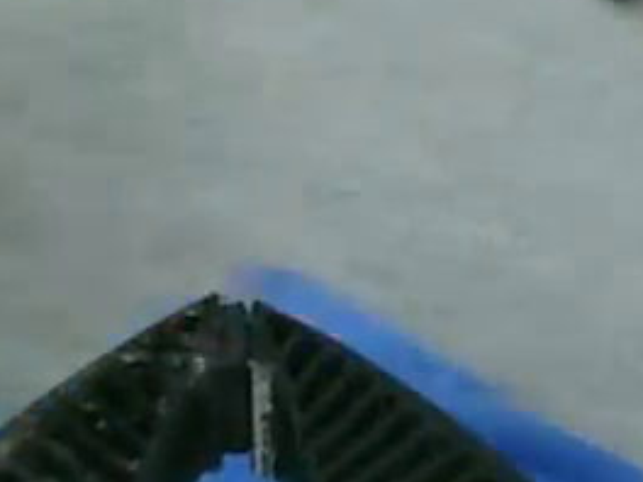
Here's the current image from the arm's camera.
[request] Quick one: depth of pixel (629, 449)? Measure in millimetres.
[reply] 398 millimetres.
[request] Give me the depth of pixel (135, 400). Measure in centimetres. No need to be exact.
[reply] 11 centimetres.
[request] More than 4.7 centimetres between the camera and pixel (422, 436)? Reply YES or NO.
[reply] YES.
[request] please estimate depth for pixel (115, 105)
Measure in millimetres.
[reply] 355 millimetres.
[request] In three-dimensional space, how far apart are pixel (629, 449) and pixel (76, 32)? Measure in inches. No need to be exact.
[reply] 9 inches.
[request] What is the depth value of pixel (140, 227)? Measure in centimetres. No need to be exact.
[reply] 35 centimetres.
